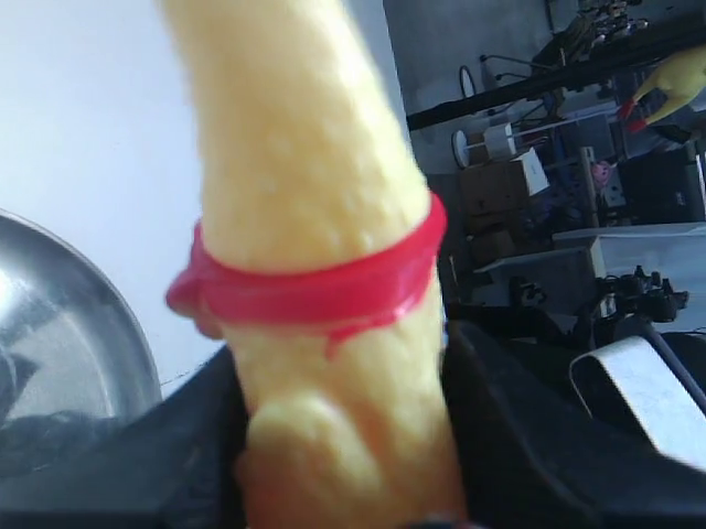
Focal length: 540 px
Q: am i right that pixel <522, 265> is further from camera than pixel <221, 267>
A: Yep.
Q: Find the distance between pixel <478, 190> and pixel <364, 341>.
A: 3.60 metres.
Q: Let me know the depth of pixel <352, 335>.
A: 0.08 metres.
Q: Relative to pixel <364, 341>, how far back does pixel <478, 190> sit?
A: 3.49 metres.
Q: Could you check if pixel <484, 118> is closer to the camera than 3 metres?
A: Nope.
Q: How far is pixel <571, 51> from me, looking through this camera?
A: 4.34 metres.
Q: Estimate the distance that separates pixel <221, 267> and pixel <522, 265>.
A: 3.55 metres.
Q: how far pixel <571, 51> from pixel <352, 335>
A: 4.85 metres.
